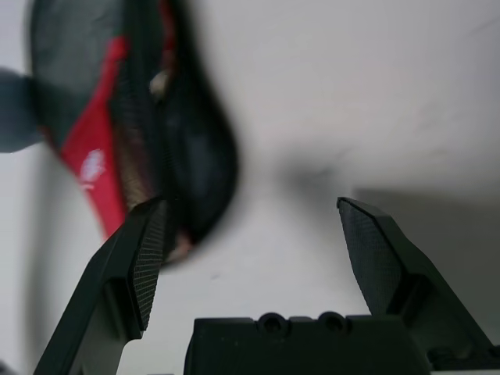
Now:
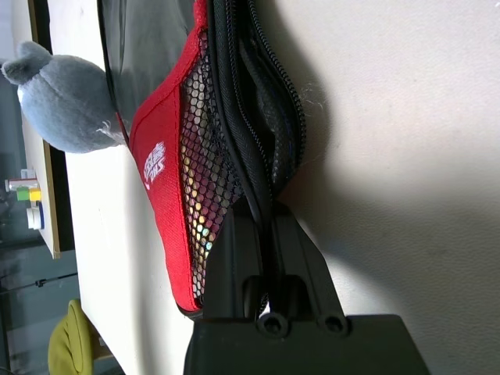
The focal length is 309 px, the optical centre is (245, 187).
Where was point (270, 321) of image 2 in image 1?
on the gripper
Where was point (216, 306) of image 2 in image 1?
on the gripper
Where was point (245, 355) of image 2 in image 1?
on the gripper
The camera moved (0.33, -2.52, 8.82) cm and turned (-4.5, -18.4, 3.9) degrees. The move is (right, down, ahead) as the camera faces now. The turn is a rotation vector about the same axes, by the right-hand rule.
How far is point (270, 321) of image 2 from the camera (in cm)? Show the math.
Match in image 1: it moves with the camera, so can't triangulate
Depth by eye ≈ 6.5 cm
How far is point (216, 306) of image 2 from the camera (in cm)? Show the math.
Match in image 1: it moves with the camera, so can't triangulate
Depth by eye ≈ 7.8 cm
